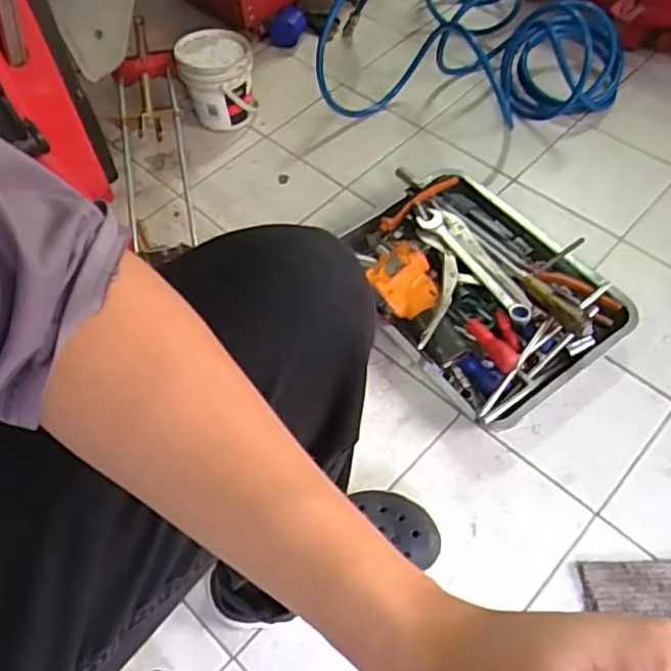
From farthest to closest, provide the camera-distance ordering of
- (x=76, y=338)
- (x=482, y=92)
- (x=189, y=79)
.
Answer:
(x=482, y=92)
(x=189, y=79)
(x=76, y=338)

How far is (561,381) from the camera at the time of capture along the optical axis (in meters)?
0.797

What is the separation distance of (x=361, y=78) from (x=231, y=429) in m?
1.121

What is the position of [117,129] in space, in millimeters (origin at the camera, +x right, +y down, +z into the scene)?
(-383, -361, 1103)

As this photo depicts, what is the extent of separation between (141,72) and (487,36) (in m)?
0.689

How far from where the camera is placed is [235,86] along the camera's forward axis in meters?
1.065

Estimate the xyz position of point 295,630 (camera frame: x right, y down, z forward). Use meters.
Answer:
(-0.044, 0.324, 0.690)

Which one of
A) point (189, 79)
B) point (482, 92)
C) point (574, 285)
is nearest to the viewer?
point (574, 285)

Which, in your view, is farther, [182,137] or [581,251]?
[182,137]

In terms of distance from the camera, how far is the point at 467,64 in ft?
4.023

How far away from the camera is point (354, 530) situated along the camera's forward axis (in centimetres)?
22.7

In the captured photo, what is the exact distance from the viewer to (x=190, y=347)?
0.871ft

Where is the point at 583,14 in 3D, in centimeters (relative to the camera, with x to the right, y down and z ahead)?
(43.7, -56.5, 110.9)

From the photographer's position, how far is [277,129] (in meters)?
1.150

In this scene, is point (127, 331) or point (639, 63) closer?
point (127, 331)

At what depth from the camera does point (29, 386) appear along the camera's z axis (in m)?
0.260

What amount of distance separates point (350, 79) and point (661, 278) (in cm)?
67.2

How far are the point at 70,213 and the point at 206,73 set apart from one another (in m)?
0.868

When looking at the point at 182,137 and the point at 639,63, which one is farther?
the point at 639,63

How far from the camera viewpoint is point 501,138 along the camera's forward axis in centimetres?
110.5

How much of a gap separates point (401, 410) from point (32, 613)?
0.568 meters

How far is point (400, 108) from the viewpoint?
117.5 centimetres

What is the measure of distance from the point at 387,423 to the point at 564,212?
18.85 inches
